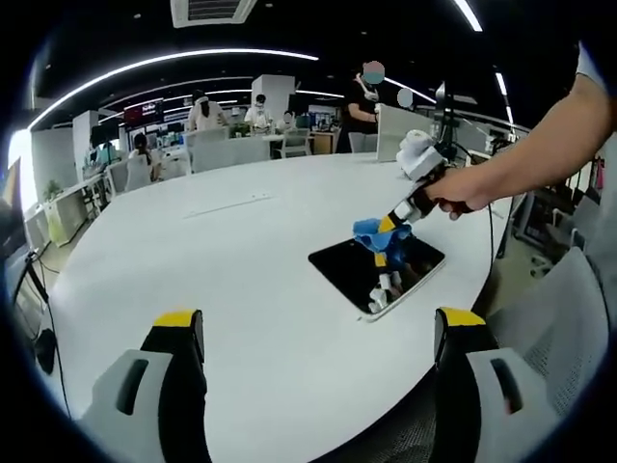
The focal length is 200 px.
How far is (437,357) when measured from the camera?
0.069m

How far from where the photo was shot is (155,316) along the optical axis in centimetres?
21.7

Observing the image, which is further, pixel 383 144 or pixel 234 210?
pixel 383 144

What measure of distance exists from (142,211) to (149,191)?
13.39 inches

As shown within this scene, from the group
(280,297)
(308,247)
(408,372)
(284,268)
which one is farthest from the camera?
(308,247)

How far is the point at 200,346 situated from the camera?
0.078m

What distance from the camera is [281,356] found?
19.9cm

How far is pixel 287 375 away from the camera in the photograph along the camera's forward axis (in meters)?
0.178

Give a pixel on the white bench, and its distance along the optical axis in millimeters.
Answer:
[212,270], 322 millimeters

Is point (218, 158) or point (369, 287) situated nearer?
point (369, 287)

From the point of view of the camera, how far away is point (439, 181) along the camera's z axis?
273mm

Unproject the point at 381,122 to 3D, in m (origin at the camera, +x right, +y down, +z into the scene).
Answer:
(0.388, -0.643, 1.050)

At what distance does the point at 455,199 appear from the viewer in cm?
25.7

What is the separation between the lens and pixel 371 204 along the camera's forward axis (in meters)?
0.590

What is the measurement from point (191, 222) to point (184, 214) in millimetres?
79

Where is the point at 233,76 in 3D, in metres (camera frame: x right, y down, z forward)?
(-2.309, -4.321, 4.200)

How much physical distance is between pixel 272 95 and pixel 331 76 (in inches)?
71.73

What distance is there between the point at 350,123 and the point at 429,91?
4869 millimetres
